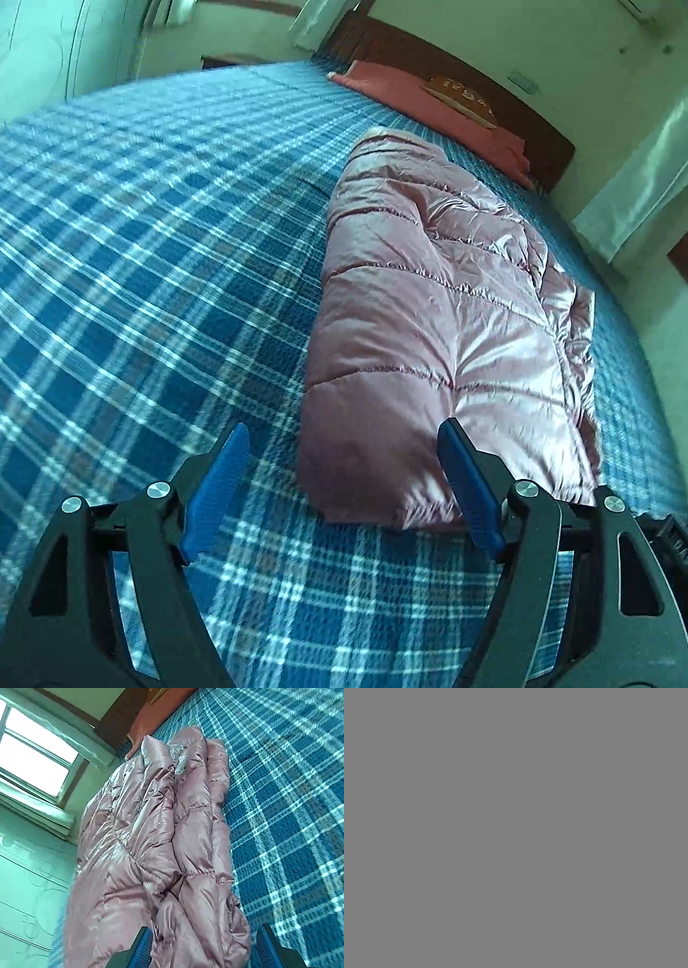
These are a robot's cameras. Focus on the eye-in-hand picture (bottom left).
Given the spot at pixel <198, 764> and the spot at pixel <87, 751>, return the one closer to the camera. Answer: The spot at pixel <198, 764>.
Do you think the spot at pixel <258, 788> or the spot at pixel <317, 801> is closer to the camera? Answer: The spot at pixel <317, 801>.
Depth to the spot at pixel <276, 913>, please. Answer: 12.6 centimeters.
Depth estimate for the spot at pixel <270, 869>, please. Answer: 15.0 centimeters.
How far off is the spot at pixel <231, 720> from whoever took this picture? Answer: 37.0 centimeters.
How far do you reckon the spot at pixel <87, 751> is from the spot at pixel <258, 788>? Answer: 185.5 centimeters.
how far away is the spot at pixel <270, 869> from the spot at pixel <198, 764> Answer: 13.9 centimeters.
